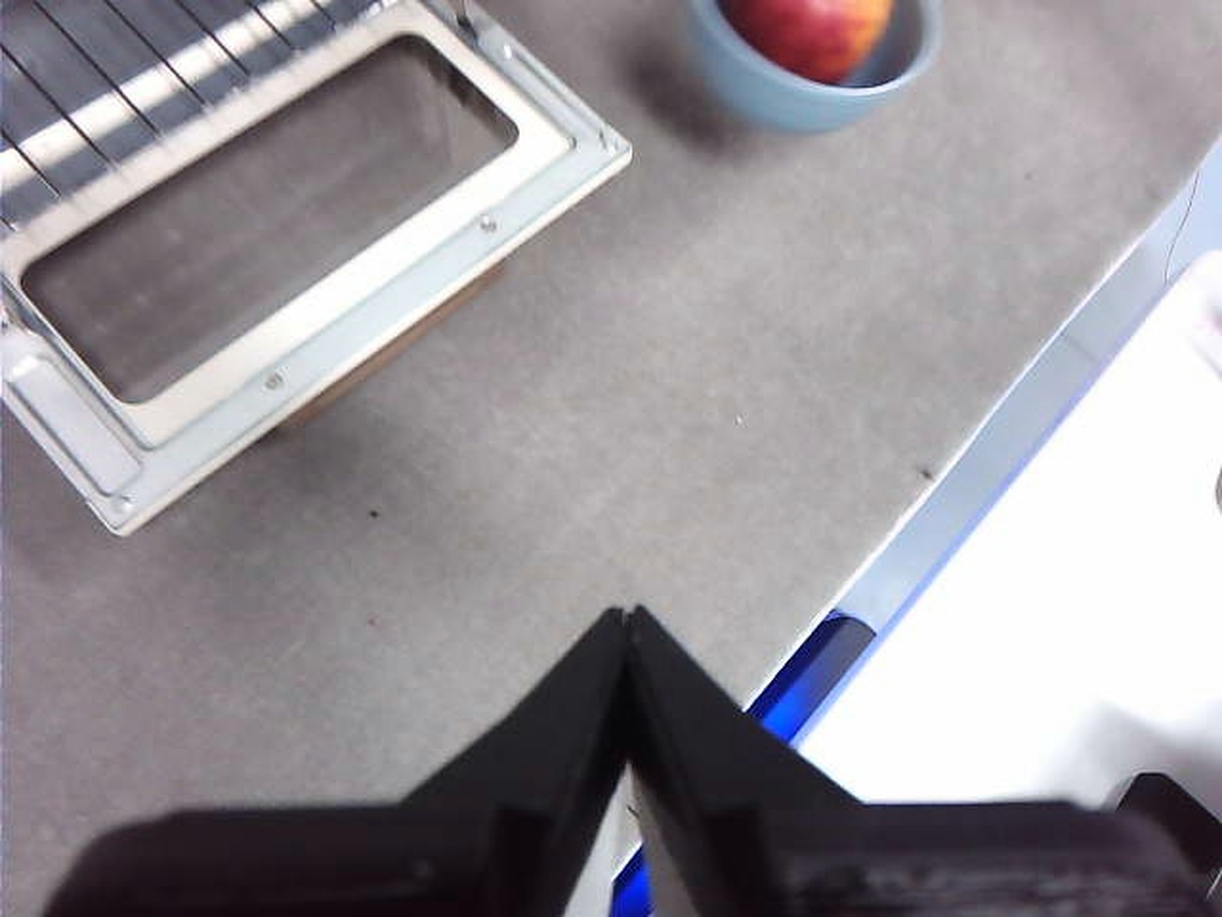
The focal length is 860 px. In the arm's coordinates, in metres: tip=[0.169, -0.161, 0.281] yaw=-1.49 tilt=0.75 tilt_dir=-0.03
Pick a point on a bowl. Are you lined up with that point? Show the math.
Bowl: at (787, 102)
Going straight down, the gripper lands at: (565, 767)
Offset right in the image ≈ 0.100 m
Offset up in the image ≈ 0.302 m
Image right, in the arm's axes = (cos(yaw), sin(yaw)) = (cos(-1.49), sin(-1.49)) = (0.081, -0.997)
Image up, in the arm's axes = (-sin(yaw), cos(yaw)) = (0.997, 0.081)
Move = offset right * image right + offset up * image up = 0.100 * (0.081, -0.997) + 0.302 * (0.997, 0.081) = (0.309, -0.075) m
New position = tip + move = (0.169, -0.161) + (0.309, -0.075) = (0.478, -0.236) m
Length of the move = sqrt(0.309^2 + (-0.075)^2) = 0.318 m
Lined up (within 0.02 m)? 0.318 >= 0.02, so no
